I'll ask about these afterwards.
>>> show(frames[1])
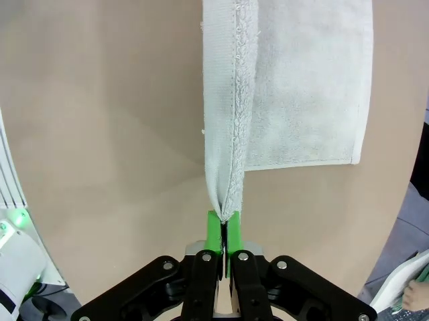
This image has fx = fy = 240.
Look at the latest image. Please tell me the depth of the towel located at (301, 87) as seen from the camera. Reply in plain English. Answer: Relative to the camera, the towel located at (301, 87) sits at a depth of 24 centimetres.
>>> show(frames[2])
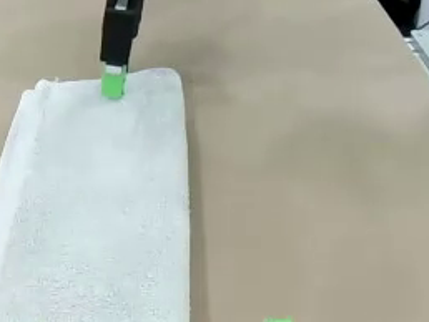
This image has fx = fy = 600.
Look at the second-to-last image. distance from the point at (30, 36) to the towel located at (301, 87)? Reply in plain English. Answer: Going straight from the point at (30, 36) to the towel located at (301, 87) covers 30 centimetres.
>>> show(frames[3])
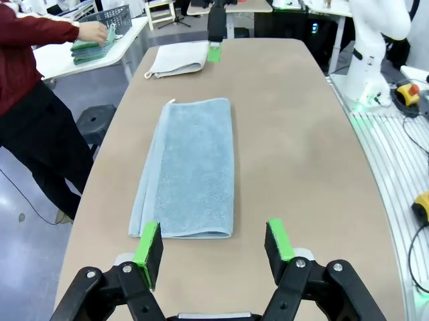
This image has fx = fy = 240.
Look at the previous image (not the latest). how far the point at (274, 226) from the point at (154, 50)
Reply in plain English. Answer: The Euclidean distance from the point at (274, 226) to the point at (154, 50) measures 31 centimetres.
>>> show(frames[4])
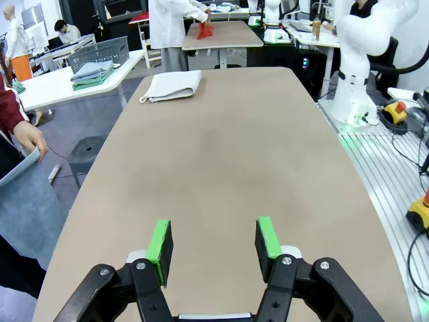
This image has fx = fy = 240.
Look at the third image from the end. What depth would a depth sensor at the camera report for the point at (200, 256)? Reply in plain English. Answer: Relative to the camera, the point at (200, 256) sits at a depth of 44 centimetres.
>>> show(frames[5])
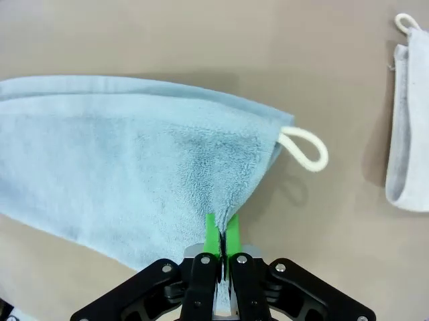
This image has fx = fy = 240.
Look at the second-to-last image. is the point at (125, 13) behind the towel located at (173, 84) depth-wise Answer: Yes
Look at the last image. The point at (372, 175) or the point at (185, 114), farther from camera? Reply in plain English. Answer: Comparing how far the point at (372, 175) and the point at (185, 114) are from the camera, the farther is the point at (372, 175).
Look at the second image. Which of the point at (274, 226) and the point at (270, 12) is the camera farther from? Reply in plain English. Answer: Between the point at (274, 226) and the point at (270, 12), the more distant from the lens is the point at (270, 12).
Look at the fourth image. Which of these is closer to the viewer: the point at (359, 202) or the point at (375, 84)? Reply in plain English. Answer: Checking the point at (359, 202) against the point at (375, 84), the one with less depth is the point at (359, 202).
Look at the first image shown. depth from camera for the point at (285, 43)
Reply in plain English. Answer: The camera sees the point at (285, 43) at a depth of 22 centimetres.
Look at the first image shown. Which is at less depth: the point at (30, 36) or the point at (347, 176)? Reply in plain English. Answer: Looking at the point at (30, 36) and the point at (347, 176), what sits nearer the lens is the point at (30, 36).
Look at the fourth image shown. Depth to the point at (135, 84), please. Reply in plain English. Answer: The picture puts the point at (135, 84) at a depth of 321 centimetres.
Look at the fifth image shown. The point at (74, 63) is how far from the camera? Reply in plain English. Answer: Seen from the camera, the point at (74, 63) lies at a depth of 20 centimetres.
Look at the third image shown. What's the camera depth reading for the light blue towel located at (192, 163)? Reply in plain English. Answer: Looking through the camera, the light blue towel located at (192, 163) is about 48 centimetres away.
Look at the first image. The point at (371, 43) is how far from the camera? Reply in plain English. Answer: Relative to the camera, the point at (371, 43) sits at a depth of 23 centimetres.
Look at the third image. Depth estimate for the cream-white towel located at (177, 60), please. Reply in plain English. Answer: The distance from the camera to the cream-white towel located at (177, 60) is 72 centimetres.
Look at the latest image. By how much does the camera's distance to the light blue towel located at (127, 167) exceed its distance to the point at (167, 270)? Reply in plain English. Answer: The light blue towel located at (127, 167) is more remote from the camera than the point at (167, 270) by 9 centimetres.
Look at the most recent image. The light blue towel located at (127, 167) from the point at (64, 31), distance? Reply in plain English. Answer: The real-world distance between the light blue towel located at (127, 167) and the point at (64, 31) is approximately 16 centimetres.
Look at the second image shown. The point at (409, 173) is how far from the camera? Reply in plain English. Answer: The depth of the point at (409, 173) is 52 centimetres.
